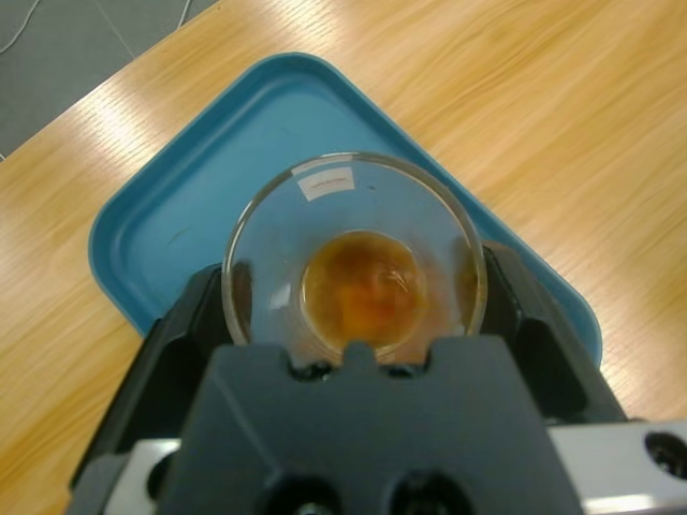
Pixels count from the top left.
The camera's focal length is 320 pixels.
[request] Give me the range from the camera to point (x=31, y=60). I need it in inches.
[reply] 42 inches
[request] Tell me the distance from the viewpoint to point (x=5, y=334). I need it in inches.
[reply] 7 inches
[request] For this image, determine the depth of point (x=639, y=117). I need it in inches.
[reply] 7 inches
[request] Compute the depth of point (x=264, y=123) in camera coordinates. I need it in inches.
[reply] 7 inches
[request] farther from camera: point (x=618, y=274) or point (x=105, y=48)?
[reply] point (x=105, y=48)
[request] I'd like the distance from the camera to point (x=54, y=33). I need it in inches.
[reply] 43 inches
